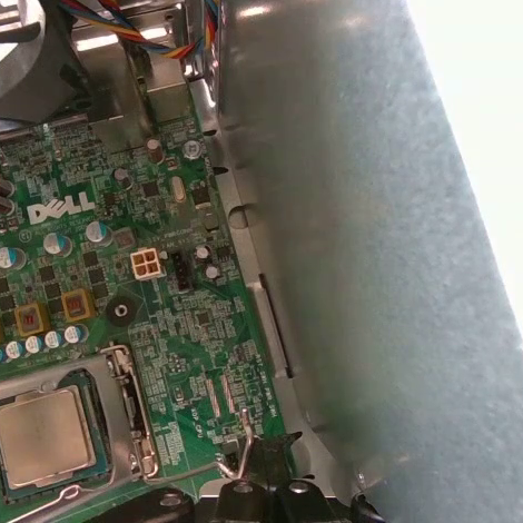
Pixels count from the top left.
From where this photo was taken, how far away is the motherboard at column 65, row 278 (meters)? 0.173
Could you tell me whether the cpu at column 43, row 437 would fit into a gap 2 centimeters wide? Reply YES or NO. NO
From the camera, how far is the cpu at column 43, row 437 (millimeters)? 161
